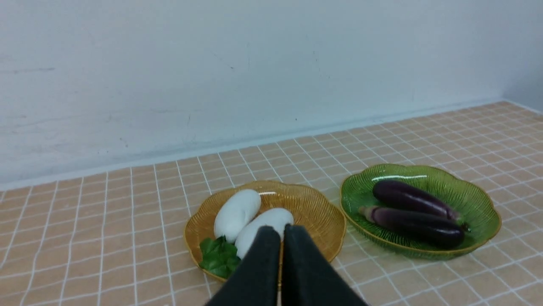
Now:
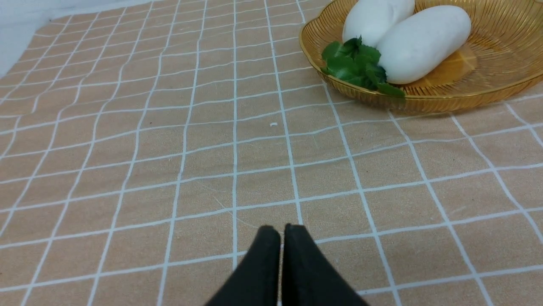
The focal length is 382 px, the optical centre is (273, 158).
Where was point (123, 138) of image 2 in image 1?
out of view
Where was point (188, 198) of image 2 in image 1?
out of view
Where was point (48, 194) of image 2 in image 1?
out of view
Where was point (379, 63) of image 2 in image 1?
[236, 255]
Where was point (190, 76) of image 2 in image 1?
[96, 262]
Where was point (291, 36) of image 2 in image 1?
[178, 220]
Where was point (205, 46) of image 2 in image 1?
[109, 231]
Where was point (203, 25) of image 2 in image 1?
[106, 209]
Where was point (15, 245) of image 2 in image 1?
out of view
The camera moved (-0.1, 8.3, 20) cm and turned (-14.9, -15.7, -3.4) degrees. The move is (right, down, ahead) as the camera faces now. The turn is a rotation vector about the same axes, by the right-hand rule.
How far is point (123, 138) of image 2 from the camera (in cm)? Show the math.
Match in image 1: out of view, so can't triangulate
Depth ≈ 38.2 cm
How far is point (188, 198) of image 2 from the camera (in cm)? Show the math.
Match in image 1: out of view, so can't triangulate
Depth ≈ 30.9 cm
